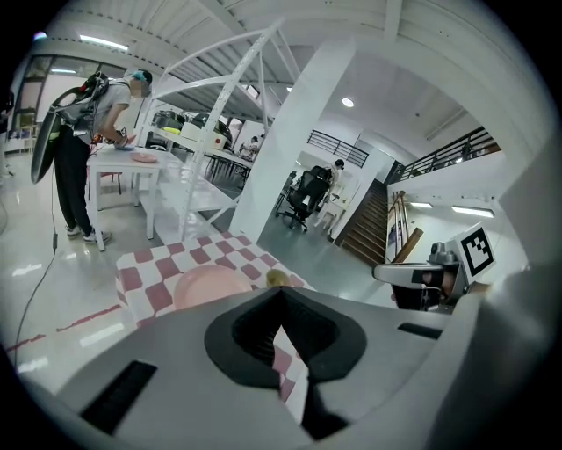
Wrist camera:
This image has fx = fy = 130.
camera range to the point at (318, 160): 19.0 feet
depth at the point at (337, 267): 6.3 feet
deeper of the point at (255, 214) and the point at (332, 149): the point at (332, 149)
the point at (332, 120)/the point at (262, 156) farther from lens: the point at (332, 120)
